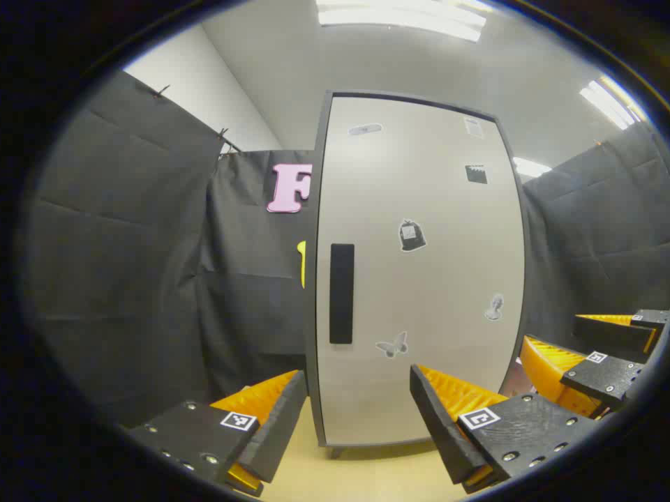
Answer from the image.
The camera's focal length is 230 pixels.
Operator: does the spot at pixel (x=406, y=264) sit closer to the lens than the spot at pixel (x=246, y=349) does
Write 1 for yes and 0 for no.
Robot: 1
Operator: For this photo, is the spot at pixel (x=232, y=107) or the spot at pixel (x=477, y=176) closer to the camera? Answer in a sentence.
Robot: In this photo, of the spot at pixel (x=232, y=107) and the spot at pixel (x=477, y=176), the one closer to the camera is the spot at pixel (x=477, y=176).
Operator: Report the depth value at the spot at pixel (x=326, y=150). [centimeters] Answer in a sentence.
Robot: The scene depth at the spot at pixel (x=326, y=150) is 35.0 cm.
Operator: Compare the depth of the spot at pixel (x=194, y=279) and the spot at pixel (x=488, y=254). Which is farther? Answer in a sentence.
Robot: From the camera's viewpoint, the farther of the spot at pixel (x=194, y=279) and the spot at pixel (x=488, y=254) is the spot at pixel (x=194, y=279).
